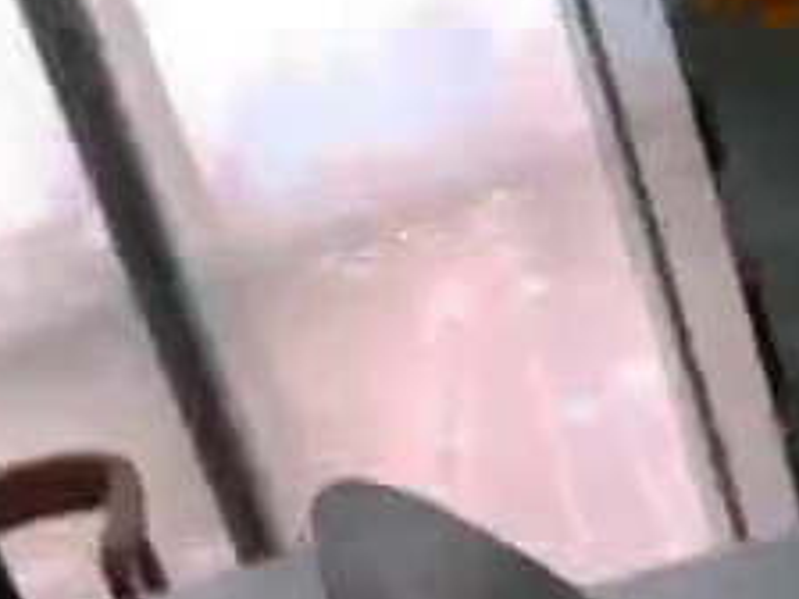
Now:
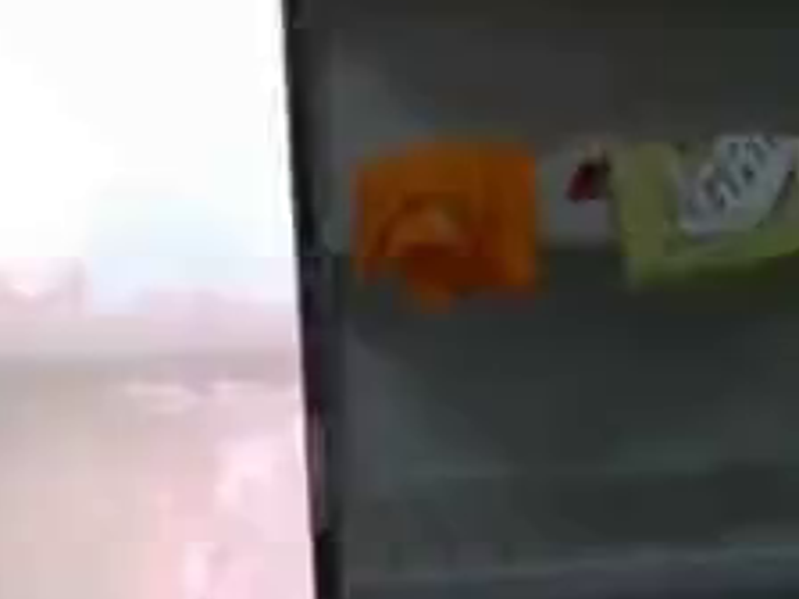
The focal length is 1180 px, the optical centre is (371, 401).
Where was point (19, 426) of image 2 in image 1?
[332, 296]
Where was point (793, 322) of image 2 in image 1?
out of view
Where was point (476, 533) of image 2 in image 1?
out of view
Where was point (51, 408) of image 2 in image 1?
[359, 270]
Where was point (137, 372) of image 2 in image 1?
[434, 210]
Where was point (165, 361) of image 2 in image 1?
[460, 191]
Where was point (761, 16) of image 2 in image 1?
out of view
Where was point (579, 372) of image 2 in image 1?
out of view
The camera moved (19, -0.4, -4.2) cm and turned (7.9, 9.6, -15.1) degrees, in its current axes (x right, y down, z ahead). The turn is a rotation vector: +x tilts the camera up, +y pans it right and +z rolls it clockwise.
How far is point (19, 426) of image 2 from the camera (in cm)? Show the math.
Same point in image 1: (332, 296)
Lens distortion: small
With the camera's turn undone = (332, 296) rotated by (-7.9, -9.6, 15.1) degrees = (141, 424)
Disparity in x = 141 - 19 = 122 px
Pixels from centre = 141 - 371 = -230 px
Depth = (focal length * move right - pixels from centre * move ahead) / disparity = (1180 * 19 - (-230) * (-4.2)) / 122 = (22420 - 966) / 122 = 21454 / 122 = 175.9 cm
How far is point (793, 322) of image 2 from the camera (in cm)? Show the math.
Same point in image 1: out of view, so can't triangulate
Depth by eye: about 155.1 cm
